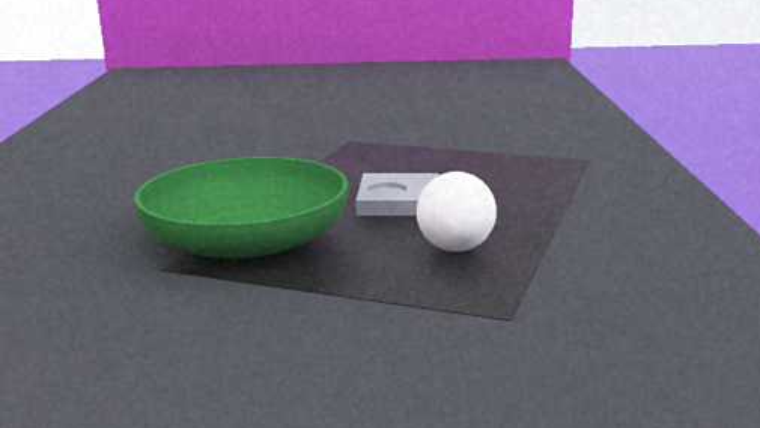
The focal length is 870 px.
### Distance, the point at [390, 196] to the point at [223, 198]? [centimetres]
roughly 15.8 cm

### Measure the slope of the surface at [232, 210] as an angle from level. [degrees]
roughly 25°

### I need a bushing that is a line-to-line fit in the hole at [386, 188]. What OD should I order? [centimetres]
roughly 3.9 cm

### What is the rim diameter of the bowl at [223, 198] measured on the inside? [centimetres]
roughly 17.4 cm

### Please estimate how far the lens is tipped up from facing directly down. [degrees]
roughly 70°

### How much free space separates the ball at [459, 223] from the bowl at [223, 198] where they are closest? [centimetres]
roughly 6.1 cm

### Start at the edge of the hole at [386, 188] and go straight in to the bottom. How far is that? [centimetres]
roughly 0.5 cm

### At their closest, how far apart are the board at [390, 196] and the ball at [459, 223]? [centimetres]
roughly 5.1 cm

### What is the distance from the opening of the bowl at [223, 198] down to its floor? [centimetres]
roughly 4.5 cm

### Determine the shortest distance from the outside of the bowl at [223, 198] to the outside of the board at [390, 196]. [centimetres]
roughly 2.9 cm

